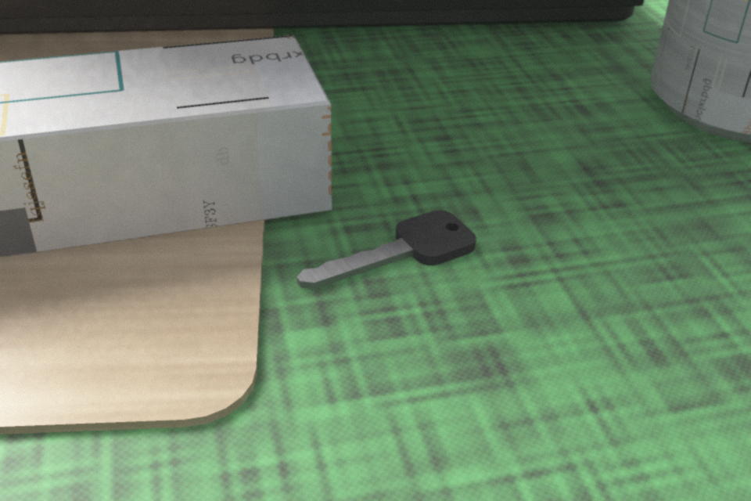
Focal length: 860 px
Between the point at [503, 30] and the key located at [412, 239], the object deeper in the scene is the point at [503, 30].
The point at [220, 121] has a depth from the camera of 22 centimeters.
Of the two, the point at [195, 139] and the point at [431, 419], the one nearest the camera is the point at [431, 419].
The range from the camera to the point at [63, 103] is 22 centimeters.
In the comparison between the point at [266, 151] and the point at [343, 135], the closer to the camera is the point at [266, 151].
The estimated distance from the point at [195, 139] to the point at [266, 151] is 2 centimeters.
